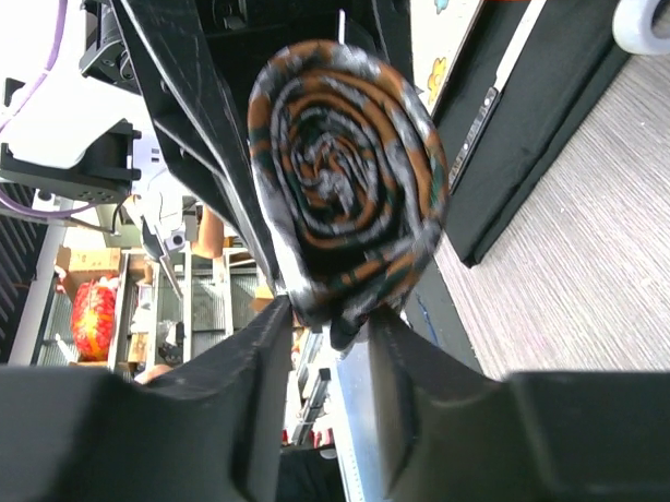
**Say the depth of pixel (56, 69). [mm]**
313 mm

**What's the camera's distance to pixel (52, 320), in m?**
3.988 m

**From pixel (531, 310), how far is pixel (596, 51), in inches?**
7.6 in

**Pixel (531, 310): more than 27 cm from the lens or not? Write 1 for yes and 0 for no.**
1

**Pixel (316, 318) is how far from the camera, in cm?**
13.1 cm

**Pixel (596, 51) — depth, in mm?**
272 mm

